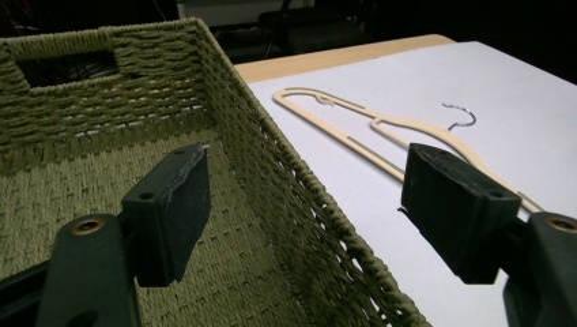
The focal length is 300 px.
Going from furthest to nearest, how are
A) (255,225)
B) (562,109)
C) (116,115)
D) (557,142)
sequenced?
(562,109) → (557,142) → (116,115) → (255,225)

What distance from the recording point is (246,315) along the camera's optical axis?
215mm

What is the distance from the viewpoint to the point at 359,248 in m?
0.13

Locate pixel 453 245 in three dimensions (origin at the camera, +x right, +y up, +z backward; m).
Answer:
(0.046, -0.023, -0.081)

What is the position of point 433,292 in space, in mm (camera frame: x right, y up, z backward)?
(120, -106, -243)

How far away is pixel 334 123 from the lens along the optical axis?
39.9 cm

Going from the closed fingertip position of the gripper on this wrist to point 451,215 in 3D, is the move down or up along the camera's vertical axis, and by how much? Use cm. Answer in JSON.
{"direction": "down", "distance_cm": 1.9}

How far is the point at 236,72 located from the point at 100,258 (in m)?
0.20

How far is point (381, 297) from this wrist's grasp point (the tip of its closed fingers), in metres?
0.07

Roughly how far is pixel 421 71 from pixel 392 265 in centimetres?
39.7

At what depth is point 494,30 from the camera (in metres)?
0.84

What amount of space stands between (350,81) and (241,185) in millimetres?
282

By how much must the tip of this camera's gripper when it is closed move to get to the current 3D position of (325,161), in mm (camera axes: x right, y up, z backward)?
(39, -2, -237)

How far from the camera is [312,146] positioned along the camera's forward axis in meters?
0.36

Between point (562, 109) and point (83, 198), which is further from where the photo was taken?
point (562, 109)

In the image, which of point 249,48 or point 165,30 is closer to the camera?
point 165,30

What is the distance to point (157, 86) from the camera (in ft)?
1.11

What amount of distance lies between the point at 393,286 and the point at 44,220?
0.967 feet

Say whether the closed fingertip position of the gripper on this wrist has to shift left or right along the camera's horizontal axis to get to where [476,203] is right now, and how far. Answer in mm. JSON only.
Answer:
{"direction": "right", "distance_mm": 42}

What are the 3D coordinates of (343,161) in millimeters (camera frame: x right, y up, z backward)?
(64, 3, -347)

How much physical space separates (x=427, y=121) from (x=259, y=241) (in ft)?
0.99

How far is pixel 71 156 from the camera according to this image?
1.035ft

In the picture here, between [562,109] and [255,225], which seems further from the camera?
[562,109]

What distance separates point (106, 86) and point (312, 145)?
0.780 feet

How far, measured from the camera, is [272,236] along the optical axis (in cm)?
25.0

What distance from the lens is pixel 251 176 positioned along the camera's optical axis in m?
0.27

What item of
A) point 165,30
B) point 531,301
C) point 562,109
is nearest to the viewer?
point 531,301
